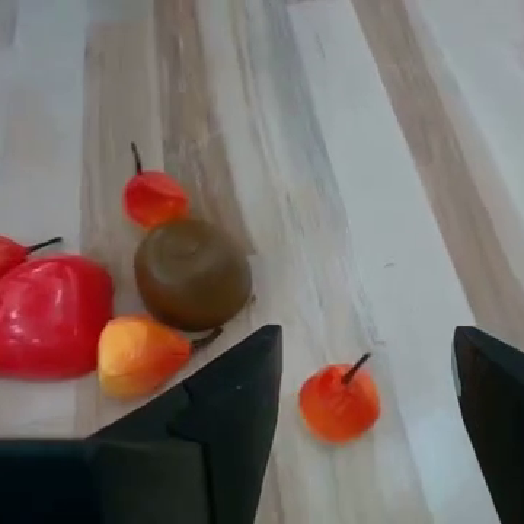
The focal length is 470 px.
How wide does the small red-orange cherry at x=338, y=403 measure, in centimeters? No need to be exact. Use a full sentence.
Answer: Edge to edge, the small red-orange cherry at x=338, y=403 spans 3cm.
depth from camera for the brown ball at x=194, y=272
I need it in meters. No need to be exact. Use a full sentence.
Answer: From the lens, the brown ball at x=194, y=272 is about 0.19m away.
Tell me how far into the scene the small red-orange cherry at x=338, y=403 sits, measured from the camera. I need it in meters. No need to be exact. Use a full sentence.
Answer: Looking through the camera, the small red-orange cherry at x=338, y=403 is about 0.17m away.
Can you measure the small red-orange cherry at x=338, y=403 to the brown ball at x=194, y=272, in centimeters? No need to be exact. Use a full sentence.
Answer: The brown ball at x=194, y=272 lies at a distance from the small red-orange cherry at x=338, y=403 of about 8cm.
